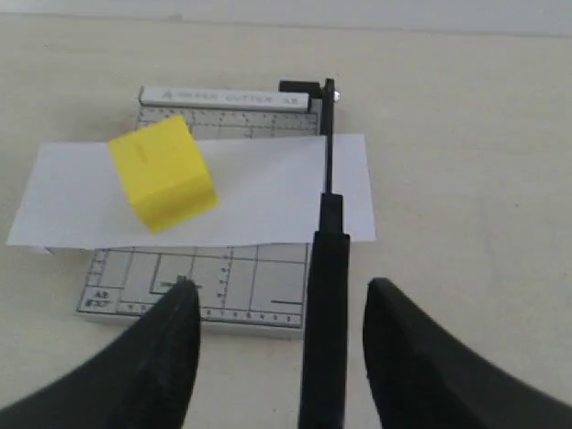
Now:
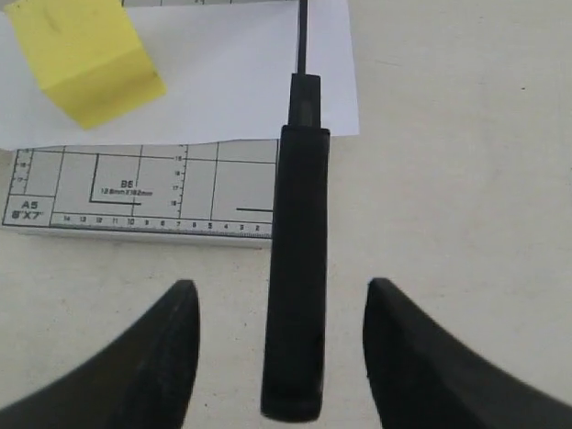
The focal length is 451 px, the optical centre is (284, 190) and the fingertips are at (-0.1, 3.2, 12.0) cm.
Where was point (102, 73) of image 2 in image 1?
[175, 191]
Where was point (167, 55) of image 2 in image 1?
[221, 177]
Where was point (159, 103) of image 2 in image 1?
[212, 213]
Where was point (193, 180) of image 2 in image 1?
[236, 276]
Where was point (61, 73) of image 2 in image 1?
[145, 190]
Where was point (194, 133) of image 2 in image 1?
[238, 237]
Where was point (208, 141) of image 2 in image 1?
[250, 244]
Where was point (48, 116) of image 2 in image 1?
[123, 223]
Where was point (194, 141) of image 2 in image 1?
[238, 244]
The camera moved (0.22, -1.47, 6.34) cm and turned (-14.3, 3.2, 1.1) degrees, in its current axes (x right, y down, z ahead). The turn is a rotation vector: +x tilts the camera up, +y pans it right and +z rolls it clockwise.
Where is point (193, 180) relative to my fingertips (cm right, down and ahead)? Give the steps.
Same point in image 1: (236, 276)
Lens distortion: small
Corrected for the turn = (236, 276) rotated by (14.3, -3.2, -1.1) degrees = (212, 164)
Shift in x = 212 − 193 = 19 px
Pixels from centre = 212 − 284 = -72 px
Depth = (focal length × move right − pixels from centre × move ahead) ÷ shift = (451 × 0.22 − (-72) × 6.34) ÷ 19 = (99.22 − (-456.48)) ÷ 19 = 555.7 ÷ 19 = 29.2 cm
Right of the camera = (x − centre x) × depth ÷ focal length = (193 − 284) × 29.2 ÷ 451 = -5.9 cm
Down from the camera = (y − centre y) × depth ÷ focal length = (180 − 190) × 29.2 ÷ 451 = -0.6 cm
Offset = (right, down, depth) − fingertips = (-5.9, -0.6, 29.2) − (-0.1, 3.2, 12.0) = (-5.8, -3.8, 17.2) cm
Between the fingers? no
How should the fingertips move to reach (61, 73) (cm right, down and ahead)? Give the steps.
Same point in image 1: (145, 190)
Lens distortion: small
Corrected for the turn = (145, 190) rotated by (14.3, -3.2, -1.1) degrees = (111, 77)
Shift in x = 111 − 61 = 50 px
Pixels from centre = 111 − 284 = -173 px
Depth = (focal length × move right − pixels from centre × move ahead) ÷ shift = (451 × 0.22 − (-173) × 6.34) ÷ 50 = (99.22 − (-1096.82)) ÷ 50 = 1196.04 ÷ 50 = 23.9 cm
Right of the camera ≈ -11.7 cm
Down from the camera ≈ -6.1 cm
Offset = (right, down, depth) − fingertips = (-11.7, -6.1, 23.9) − (-0.1, 3.2, 12.0) = (-11.6, -9.3, 11.9) cm
Between the fingers? no
